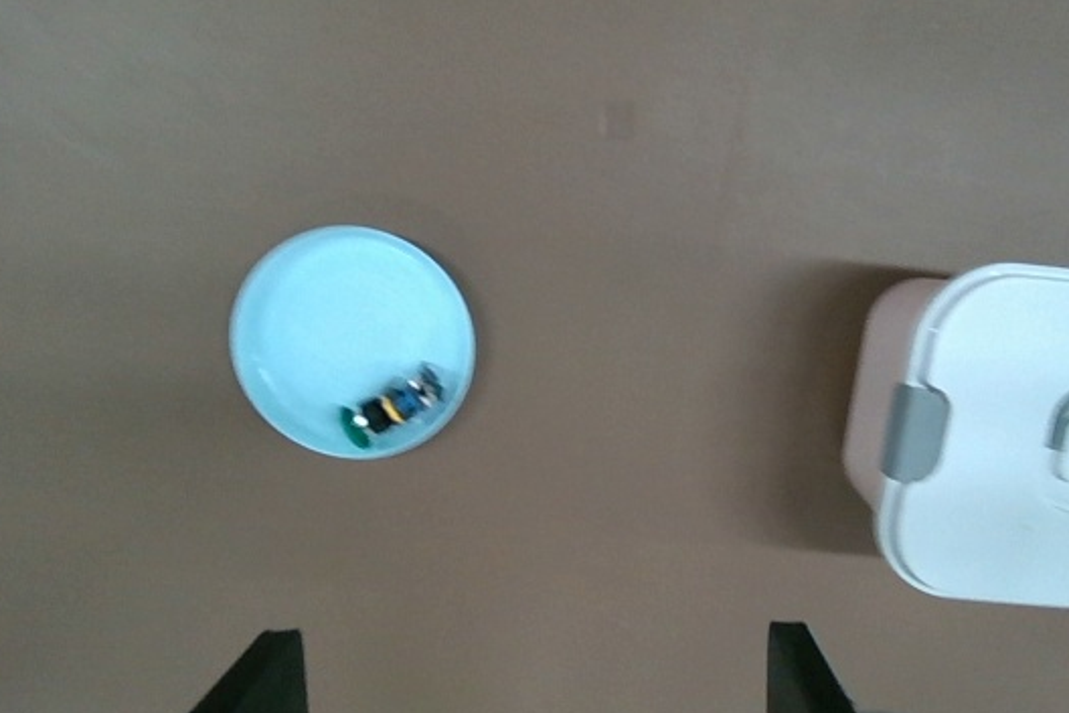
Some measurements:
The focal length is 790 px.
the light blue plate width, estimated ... 188 mm
